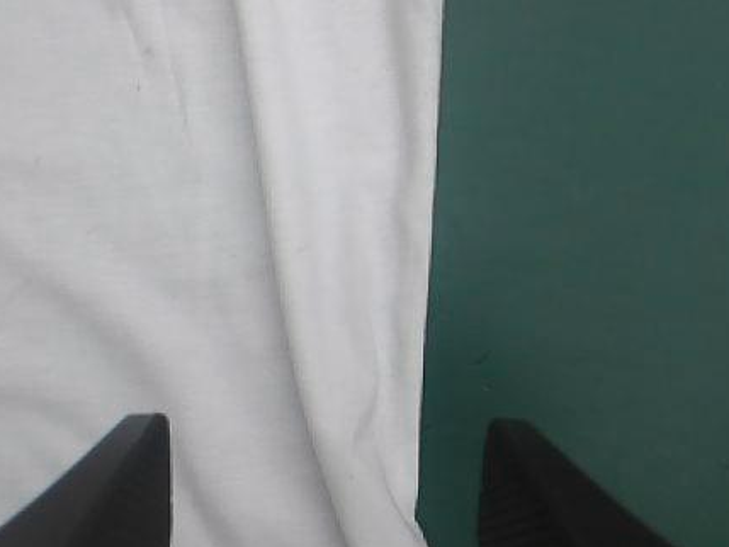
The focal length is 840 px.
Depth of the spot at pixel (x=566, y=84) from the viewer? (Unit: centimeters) approximately 30.5 centimeters
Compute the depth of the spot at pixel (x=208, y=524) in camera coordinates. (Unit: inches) approximately 11.9 inches
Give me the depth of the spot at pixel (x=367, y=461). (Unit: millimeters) approximately 295 millimeters
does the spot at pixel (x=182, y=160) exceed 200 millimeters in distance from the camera yes
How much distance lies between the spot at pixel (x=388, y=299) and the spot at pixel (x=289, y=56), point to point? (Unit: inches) approximately 3.9 inches
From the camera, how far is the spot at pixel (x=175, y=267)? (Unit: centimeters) approximately 30.7 centimeters
